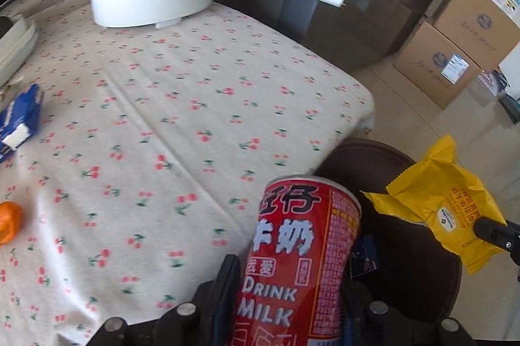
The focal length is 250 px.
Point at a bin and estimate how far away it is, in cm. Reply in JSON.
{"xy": [425, 276], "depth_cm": 30.8}
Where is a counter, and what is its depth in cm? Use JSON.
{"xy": [170, 115], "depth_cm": 20.5}
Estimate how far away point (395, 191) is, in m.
0.197
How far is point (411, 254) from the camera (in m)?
0.351
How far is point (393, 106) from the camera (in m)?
0.802
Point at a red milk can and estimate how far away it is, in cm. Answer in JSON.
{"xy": [296, 280], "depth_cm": 8.5}
